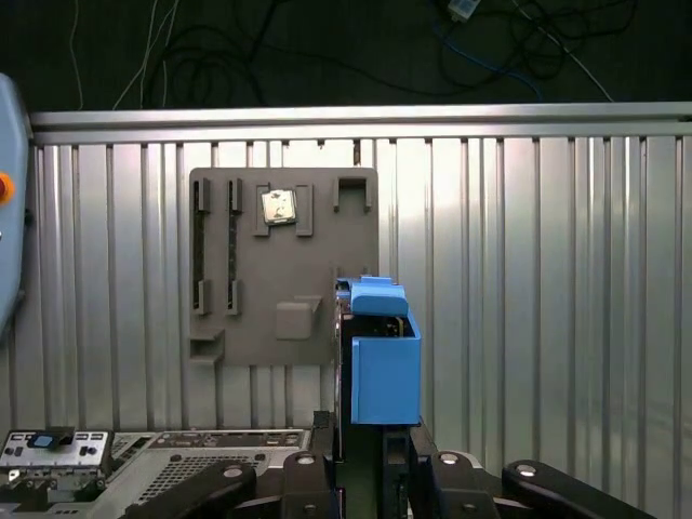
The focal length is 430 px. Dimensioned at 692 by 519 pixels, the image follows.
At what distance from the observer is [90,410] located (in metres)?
0.49

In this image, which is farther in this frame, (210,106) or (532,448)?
(210,106)

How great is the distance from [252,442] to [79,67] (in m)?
1.42

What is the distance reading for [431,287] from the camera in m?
0.48

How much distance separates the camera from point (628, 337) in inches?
18.68

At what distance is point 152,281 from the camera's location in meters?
0.48

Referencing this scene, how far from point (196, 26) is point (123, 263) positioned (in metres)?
1.13

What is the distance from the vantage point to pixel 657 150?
0.47m

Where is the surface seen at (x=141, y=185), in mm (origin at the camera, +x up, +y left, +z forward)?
(90, 231, 479)

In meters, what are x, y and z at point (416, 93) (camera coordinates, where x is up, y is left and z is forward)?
(0.527, -0.217, 1.309)

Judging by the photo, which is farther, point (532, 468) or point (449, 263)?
point (449, 263)

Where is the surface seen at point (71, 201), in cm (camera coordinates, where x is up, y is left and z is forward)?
(7.2, 31.0, 47.9)

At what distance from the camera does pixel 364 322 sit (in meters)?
0.13

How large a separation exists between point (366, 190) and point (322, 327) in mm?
157

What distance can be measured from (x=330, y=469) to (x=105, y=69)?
157.9 cm

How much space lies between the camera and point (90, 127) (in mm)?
483

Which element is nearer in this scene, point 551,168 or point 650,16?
point 551,168

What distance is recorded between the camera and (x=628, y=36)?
1.29 m

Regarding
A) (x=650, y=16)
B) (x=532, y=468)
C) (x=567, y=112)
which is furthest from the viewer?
(x=650, y=16)

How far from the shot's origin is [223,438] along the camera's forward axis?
450 mm

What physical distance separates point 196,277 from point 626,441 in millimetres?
510

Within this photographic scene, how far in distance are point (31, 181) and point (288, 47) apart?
1.02 metres

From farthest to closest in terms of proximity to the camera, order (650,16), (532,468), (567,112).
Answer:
(650,16) → (567,112) → (532,468)
